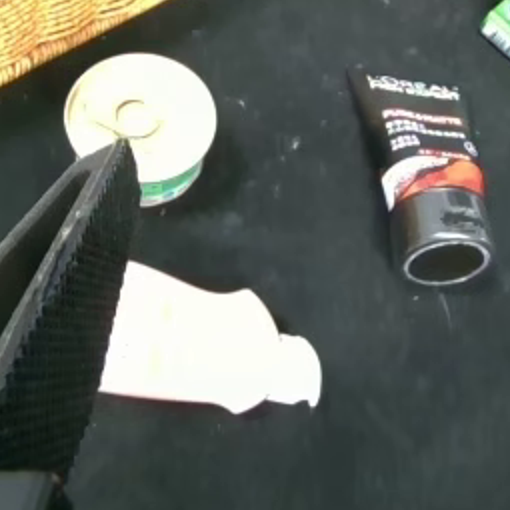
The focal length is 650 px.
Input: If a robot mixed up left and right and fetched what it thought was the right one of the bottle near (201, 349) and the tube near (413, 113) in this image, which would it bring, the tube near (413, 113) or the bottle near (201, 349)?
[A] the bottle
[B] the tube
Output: [A]
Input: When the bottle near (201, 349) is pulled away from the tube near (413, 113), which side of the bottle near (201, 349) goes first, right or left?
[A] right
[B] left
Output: [B]
